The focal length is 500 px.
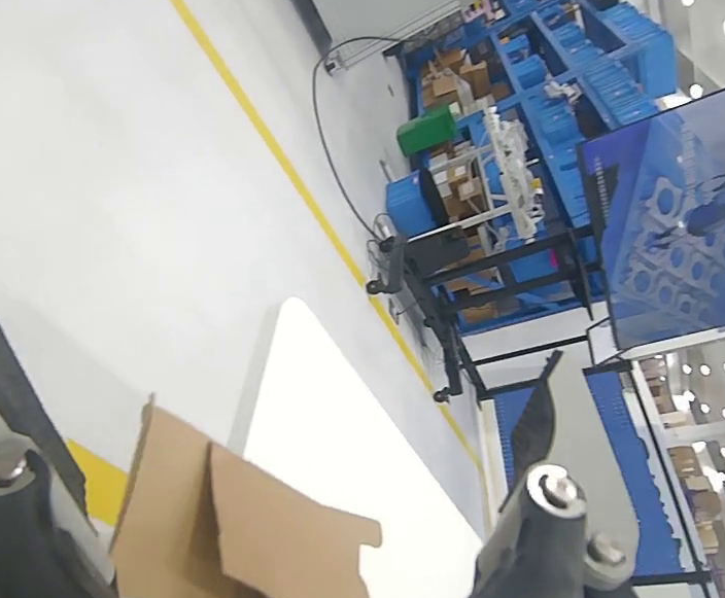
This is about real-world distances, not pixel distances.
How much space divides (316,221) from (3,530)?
212.2 centimetres

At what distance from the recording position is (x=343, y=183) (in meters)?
2.618

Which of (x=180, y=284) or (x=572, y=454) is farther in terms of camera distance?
(x=180, y=284)

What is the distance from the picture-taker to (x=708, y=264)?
245.8 cm

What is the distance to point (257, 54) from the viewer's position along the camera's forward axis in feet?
6.769

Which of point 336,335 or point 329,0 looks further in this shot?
point 329,0

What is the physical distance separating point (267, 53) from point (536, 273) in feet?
6.394

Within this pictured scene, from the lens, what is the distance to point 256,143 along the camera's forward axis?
5.964 ft

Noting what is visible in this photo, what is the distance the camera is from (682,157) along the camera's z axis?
2120 millimetres

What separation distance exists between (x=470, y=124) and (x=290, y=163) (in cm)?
247.8

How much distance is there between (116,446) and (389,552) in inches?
26.78

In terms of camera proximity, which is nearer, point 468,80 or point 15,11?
point 15,11

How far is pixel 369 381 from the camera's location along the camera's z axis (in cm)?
217.8

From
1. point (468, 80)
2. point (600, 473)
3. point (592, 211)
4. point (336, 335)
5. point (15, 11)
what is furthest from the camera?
point (468, 80)

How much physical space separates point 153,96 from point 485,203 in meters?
2.336

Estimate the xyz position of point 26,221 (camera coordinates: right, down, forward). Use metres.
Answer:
(-0.607, -0.144, 0.824)

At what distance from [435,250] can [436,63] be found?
3691 millimetres

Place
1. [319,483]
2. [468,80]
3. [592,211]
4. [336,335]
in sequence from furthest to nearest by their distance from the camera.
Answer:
[468,80], [592,211], [336,335], [319,483]

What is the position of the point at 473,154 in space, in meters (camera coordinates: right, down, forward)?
(0.749, -0.983, 3.554)

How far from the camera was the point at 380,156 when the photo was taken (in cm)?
355.3

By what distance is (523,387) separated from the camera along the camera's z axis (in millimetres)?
4222

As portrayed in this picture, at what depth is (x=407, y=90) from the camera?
5350 millimetres

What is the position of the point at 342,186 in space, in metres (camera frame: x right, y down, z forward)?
(-0.108, -0.580, 2.607)
